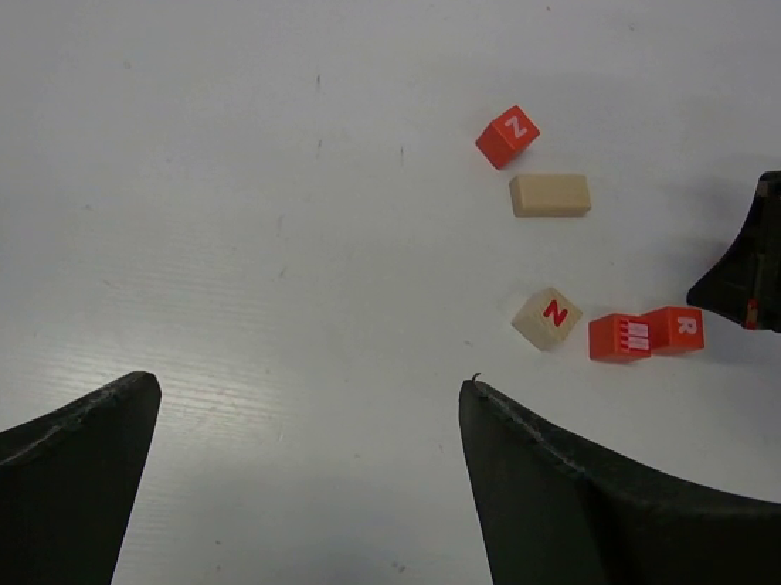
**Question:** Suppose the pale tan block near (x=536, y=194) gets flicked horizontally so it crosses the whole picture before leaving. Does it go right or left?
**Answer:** left

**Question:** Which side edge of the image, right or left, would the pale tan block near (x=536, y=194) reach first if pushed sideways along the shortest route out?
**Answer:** right

